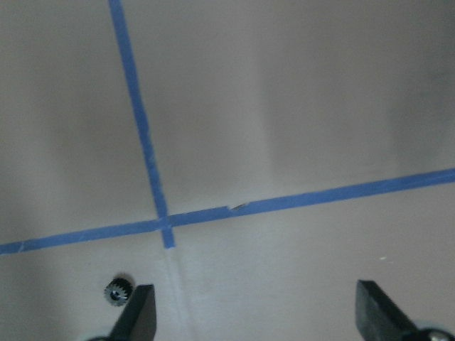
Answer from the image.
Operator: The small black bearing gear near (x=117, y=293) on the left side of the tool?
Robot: yes
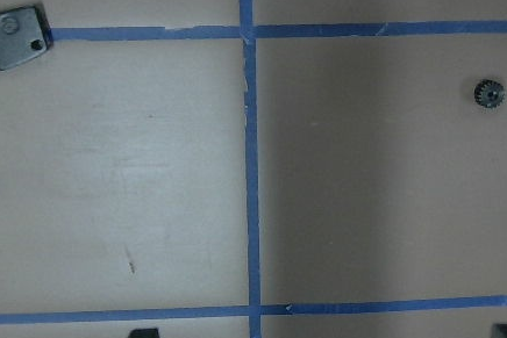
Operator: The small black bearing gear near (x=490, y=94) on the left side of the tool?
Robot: no
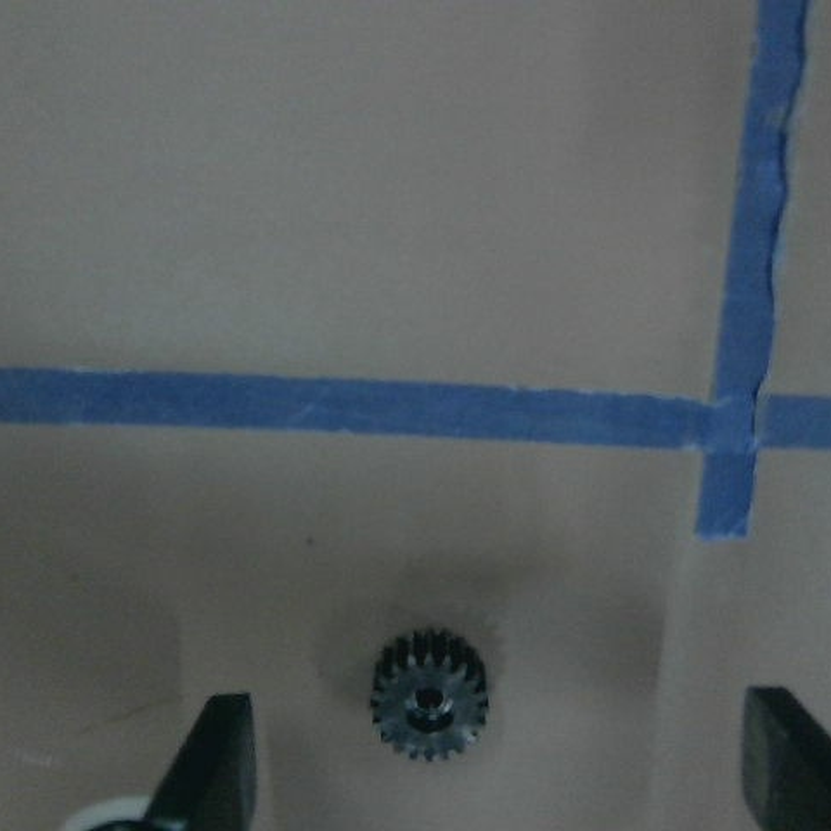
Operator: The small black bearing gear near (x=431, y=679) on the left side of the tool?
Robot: yes
